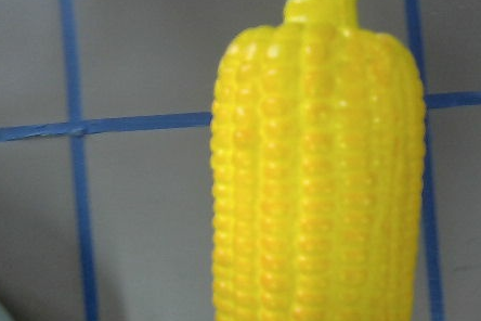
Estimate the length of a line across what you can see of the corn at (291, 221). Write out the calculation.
Actual span ≈ 4.8 cm
Edge pixels: (213, 221), (418, 221)
Span in the image = 418 - 213 = 205 px
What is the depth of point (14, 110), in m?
0.351
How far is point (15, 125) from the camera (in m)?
0.352
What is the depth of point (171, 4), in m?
0.349
